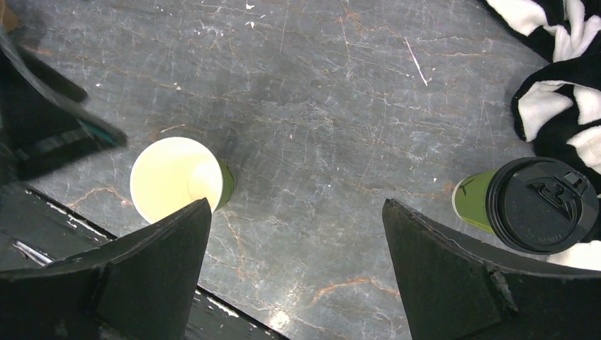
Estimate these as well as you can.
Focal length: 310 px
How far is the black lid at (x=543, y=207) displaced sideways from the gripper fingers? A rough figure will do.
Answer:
About 9 in right.
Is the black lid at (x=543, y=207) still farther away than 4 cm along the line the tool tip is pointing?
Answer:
yes
